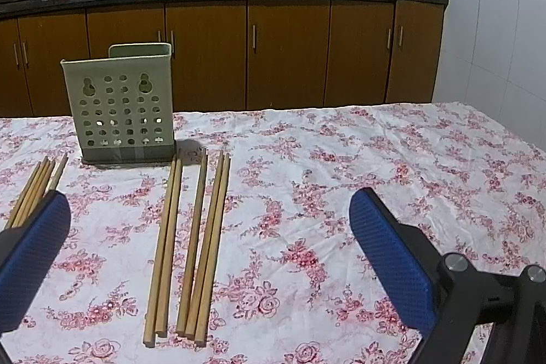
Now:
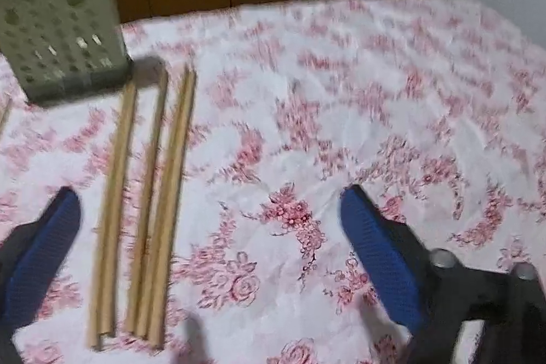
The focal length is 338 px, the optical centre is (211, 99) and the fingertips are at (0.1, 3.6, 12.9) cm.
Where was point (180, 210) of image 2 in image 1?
[219, 252]
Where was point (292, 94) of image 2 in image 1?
[305, 178]
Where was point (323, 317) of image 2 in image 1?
[326, 328]
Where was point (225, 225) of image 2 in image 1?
[254, 263]
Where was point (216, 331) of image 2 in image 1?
[246, 334]
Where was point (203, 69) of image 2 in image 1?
[235, 155]
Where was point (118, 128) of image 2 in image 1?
[168, 192]
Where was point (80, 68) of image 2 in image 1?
[137, 141]
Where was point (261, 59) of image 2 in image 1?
[281, 152]
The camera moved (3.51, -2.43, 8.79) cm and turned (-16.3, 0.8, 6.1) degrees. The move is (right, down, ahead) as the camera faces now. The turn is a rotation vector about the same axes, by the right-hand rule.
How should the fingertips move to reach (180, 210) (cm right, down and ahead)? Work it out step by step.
Same point in image 1: (219, 252)
Lens distortion: too large to triangulate
Estimated depth ~ 22.7 cm
Right of the camera ~ -2.2 cm
Down from the camera ~ 7.7 cm
Offset = (right, down, depth) - fingertips = (-2.2, 7.7, 22.7) - (0.1, 3.6, 12.9) = (-2.3, 4.1, 9.8) cm
If I closed now, would that point be between the fingertips? no
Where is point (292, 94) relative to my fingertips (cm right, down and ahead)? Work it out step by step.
Same point in image 1: (305, 178)
Lens distortion: too large to triangulate
Estimated depth ~ 31.6 cm
Right of the camera ~ 7.7 cm
Down from the camera ~ -0.6 cm
Offset = (right, down, depth) - fingertips = (7.7, -0.6, 31.6) - (0.1, 3.6, 12.9) = (7.6, -4.2, 18.7) cm
If I closed now, would that point be between the fingertips? no
